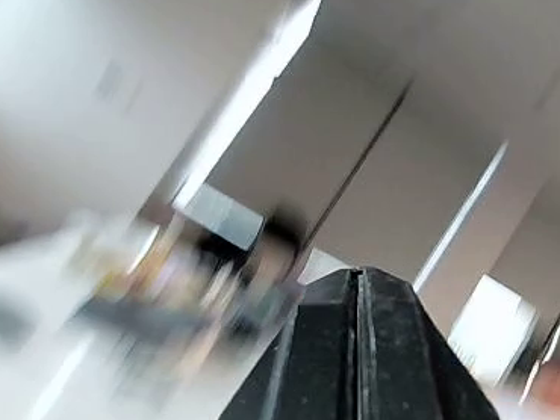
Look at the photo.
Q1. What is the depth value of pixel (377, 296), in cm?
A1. Approx. 7.4 cm.

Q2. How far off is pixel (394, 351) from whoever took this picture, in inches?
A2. Approx. 2.4 in.

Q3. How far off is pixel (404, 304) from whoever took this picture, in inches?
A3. Approx. 2.8 in.

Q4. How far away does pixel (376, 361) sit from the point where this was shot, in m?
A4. Approx. 0.061 m.

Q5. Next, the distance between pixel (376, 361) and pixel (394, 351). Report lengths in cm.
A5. Approx. 0.3 cm.

